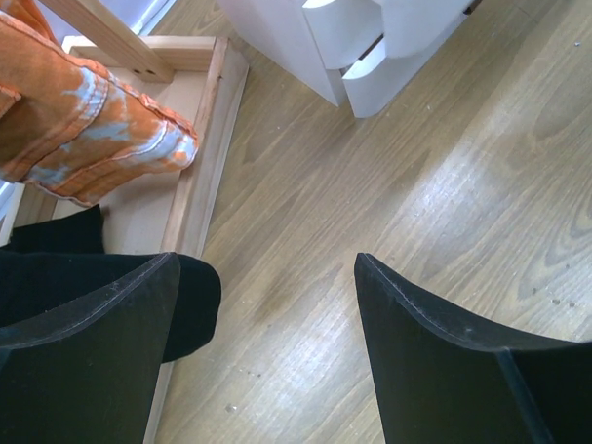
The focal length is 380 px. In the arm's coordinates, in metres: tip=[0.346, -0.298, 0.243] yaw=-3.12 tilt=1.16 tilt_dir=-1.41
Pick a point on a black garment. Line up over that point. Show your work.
Black garment: at (14, 287)
Spot straight below the gripper: (348, 293)
Offset right in the image ≈ -0.134 m
Offset up in the image ≈ -0.006 m
Image right, in the arm's axes = (cos(yaw), sin(yaw)) = (cos(-3.12), sin(-3.12)) = (-1.000, -0.022)
Image up, in the arm's axes = (-sin(yaw), cos(yaw)) = (0.022, -1.000)
Move = offset right × image right + offset up × image up = -0.134 × (-1.000, -0.022) + (-0.006) × (0.022, -1.000) = (0.134, 0.009) m
Target = tip + move = (0.346, -0.298) + (0.134, 0.009) = (0.480, -0.289) m
Length of the move = √(0.134² + 0.009²) = 0.134 m
Lined up to begin with (within 0.02 m)? 0.134 ≥ 0.02, so no
